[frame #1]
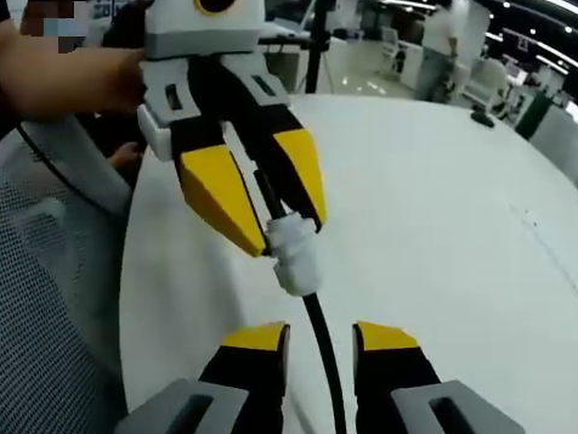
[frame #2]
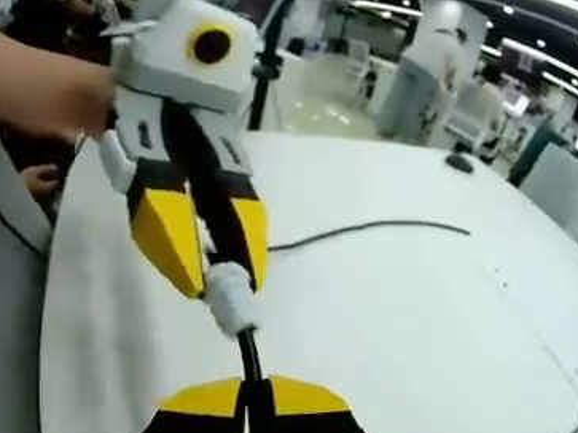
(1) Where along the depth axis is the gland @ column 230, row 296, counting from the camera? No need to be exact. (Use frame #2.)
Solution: Maybe 129 mm.
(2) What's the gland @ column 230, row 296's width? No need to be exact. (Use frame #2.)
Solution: The gland @ column 230, row 296: about 18 mm.
